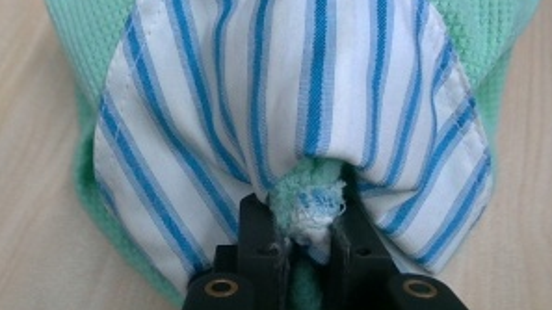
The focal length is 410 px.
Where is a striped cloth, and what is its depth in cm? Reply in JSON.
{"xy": [277, 71], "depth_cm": 7.9}
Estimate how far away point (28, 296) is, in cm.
13.1
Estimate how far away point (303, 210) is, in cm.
8.7
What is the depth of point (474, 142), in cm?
9.7
